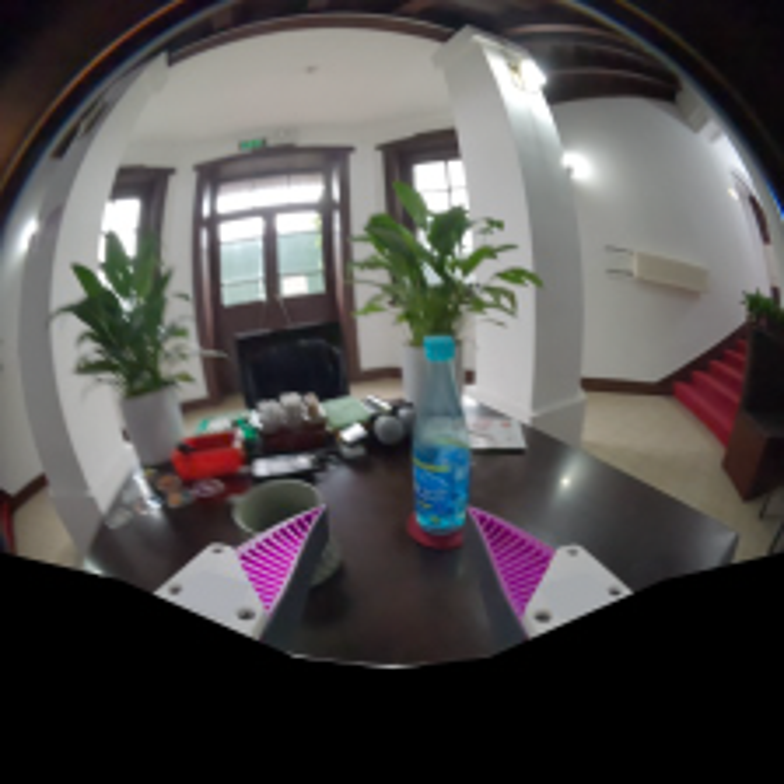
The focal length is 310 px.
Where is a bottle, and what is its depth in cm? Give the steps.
Location: (442, 449)
Endpoints: (414, 435), (467, 435)
Size in the image = 467 − 414 = 53 px
Physical size ≈ 5.0 cm
Depth = focal length × physical size ÷ size in the image = 310 × 5.0 ÷ 53 = 29.2 cm
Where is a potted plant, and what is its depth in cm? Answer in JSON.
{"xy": [134, 348], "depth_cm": 44.4}
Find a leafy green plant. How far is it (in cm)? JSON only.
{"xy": [442, 306], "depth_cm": 67.0}
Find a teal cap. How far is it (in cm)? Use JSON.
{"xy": [435, 348], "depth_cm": 27.2}
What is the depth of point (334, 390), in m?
1.075
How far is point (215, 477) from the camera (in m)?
0.473
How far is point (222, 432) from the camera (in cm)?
53.5
